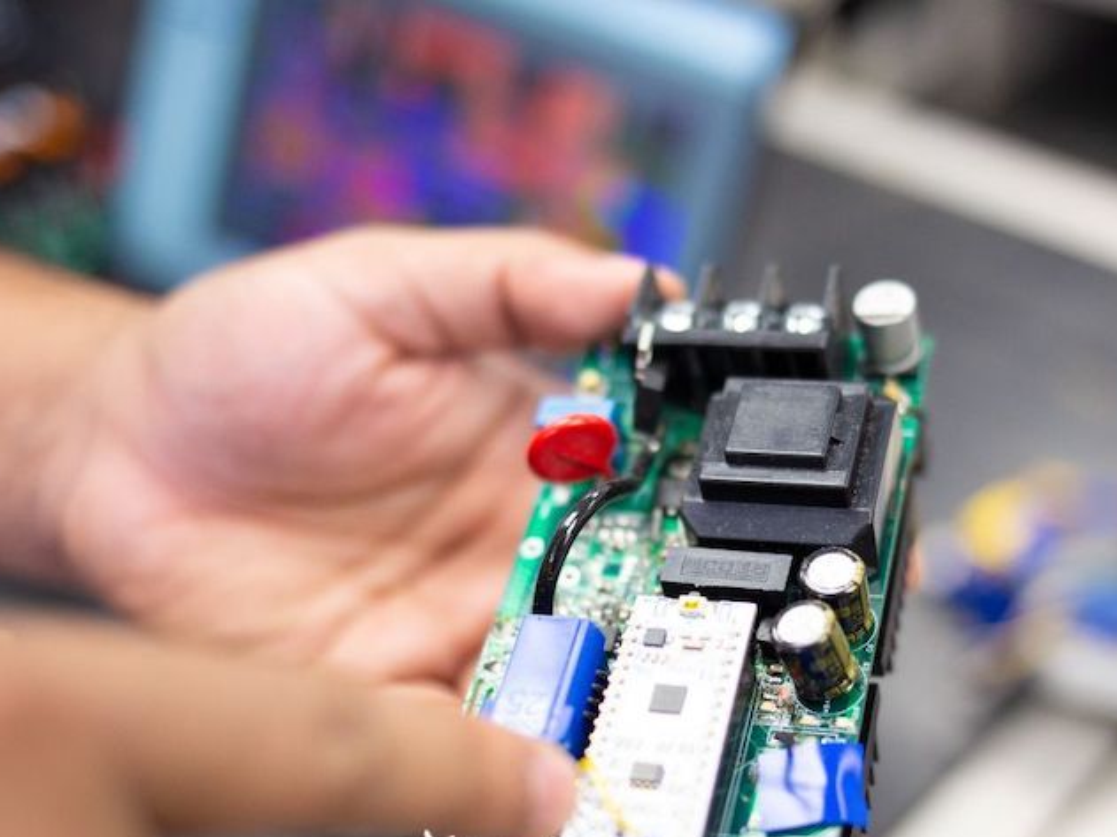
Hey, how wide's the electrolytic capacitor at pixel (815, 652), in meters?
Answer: 0.010 m.
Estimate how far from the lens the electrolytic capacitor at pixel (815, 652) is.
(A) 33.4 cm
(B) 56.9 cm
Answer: A
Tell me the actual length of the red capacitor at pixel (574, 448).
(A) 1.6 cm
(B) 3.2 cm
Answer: A
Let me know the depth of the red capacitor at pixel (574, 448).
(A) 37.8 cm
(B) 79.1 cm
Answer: A
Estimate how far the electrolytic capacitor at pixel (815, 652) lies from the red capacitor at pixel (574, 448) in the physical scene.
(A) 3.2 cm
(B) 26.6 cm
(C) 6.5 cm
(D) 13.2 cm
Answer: C
